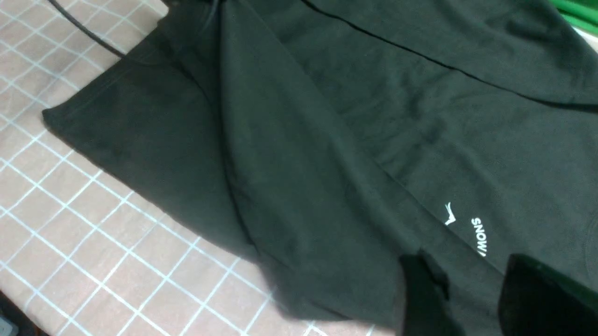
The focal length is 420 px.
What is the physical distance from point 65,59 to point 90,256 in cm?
27.7

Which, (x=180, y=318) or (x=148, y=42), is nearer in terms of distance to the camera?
(x=180, y=318)

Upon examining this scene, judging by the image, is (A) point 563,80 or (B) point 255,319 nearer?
(B) point 255,319

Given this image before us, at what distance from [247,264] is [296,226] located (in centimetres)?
6.3

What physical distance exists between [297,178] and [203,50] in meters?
0.226

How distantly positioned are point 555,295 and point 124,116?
0.511 meters

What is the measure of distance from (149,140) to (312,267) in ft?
0.796

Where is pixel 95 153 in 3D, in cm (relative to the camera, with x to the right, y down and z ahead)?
(-24.4, -2.6, 48.9)

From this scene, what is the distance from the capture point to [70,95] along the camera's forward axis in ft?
1.731

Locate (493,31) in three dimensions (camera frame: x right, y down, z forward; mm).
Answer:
(244, -191, 559)

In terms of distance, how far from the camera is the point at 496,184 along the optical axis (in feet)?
1.502

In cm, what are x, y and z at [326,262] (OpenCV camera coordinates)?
(1.9, 8.6, 42.1)

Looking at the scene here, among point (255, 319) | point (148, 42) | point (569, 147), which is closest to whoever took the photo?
point (255, 319)

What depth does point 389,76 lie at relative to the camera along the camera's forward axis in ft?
1.737

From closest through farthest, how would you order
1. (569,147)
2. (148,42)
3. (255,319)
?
(255,319), (569,147), (148,42)

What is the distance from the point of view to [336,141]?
48.7 centimetres

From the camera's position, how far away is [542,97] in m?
0.509

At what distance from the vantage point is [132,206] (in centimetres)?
46.1

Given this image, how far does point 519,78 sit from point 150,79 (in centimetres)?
45.9

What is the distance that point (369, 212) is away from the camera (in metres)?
0.447

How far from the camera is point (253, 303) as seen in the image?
409mm

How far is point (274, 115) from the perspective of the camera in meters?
0.506

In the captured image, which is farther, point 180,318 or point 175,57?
point 175,57
